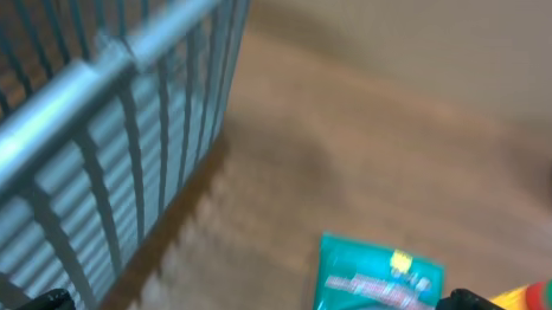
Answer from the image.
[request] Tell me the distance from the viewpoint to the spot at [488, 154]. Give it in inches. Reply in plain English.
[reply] Its depth is about 23.0 inches.
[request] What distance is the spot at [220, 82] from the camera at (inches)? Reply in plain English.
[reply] It's about 14.7 inches away.
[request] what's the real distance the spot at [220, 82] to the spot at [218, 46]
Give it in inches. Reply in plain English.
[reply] Best guess: 2.3 inches.
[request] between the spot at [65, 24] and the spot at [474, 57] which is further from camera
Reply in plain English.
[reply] The more distant is the spot at [474, 57].
